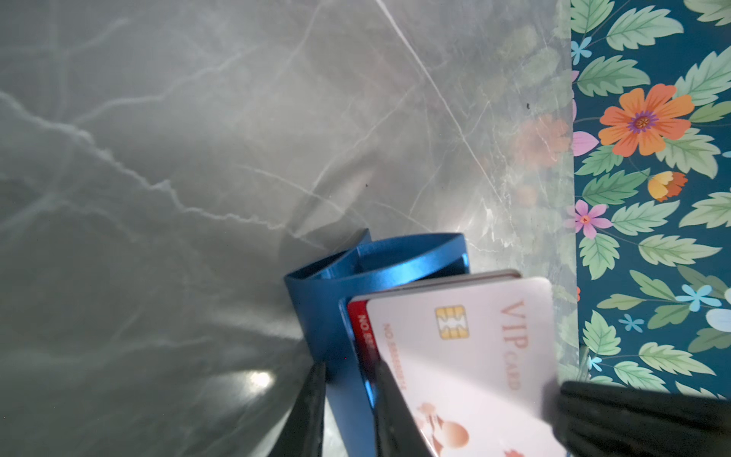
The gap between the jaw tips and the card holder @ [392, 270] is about 4.6 cm.
